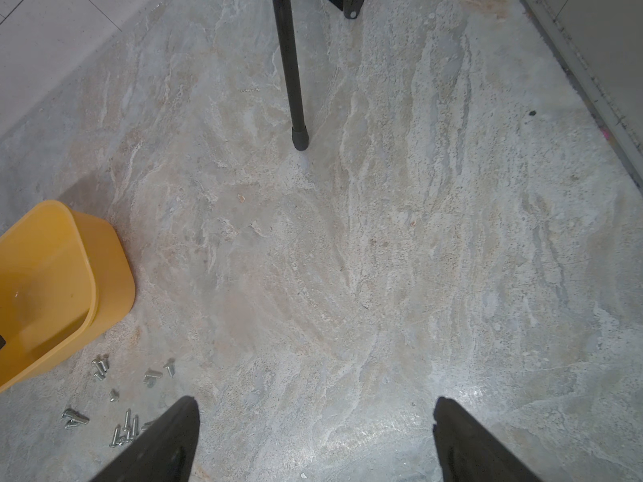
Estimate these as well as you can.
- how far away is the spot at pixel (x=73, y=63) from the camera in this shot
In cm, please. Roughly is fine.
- Around 43 centimetres.
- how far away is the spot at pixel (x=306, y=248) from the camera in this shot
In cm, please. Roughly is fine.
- Around 31 centimetres.
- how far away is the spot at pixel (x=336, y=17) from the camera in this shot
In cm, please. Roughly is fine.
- Around 33 centimetres.
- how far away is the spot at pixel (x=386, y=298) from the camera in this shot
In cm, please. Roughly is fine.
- Around 28 centimetres.
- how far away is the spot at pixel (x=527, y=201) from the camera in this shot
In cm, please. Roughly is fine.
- Around 26 centimetres.
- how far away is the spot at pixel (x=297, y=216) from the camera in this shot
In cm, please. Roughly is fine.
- Around 31 centimetres.
